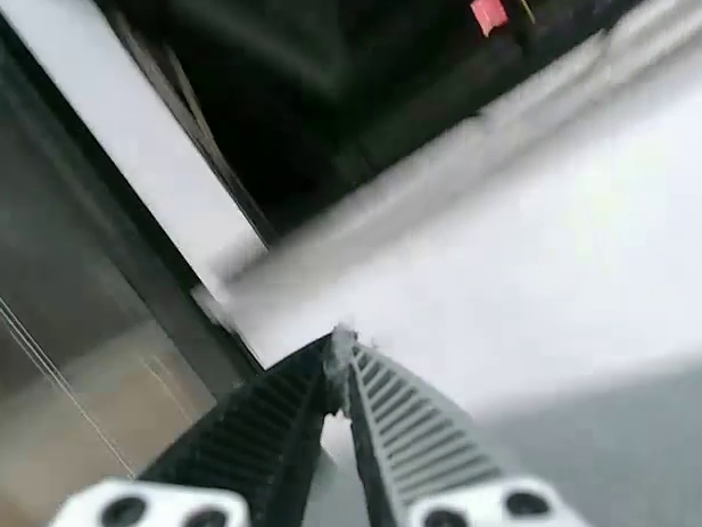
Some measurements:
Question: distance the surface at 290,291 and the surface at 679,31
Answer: approx. 42 cm

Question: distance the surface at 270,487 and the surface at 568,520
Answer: approx. 5 cm

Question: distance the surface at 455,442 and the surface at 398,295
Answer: approx. 44 cm

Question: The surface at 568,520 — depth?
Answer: approx. 7 cm

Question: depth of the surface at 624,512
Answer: approx. 32 cm

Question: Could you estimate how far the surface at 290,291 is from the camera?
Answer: approx. 58 cm

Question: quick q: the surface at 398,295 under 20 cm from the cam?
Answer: no

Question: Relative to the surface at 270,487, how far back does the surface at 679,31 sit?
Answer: approx. 29 cm

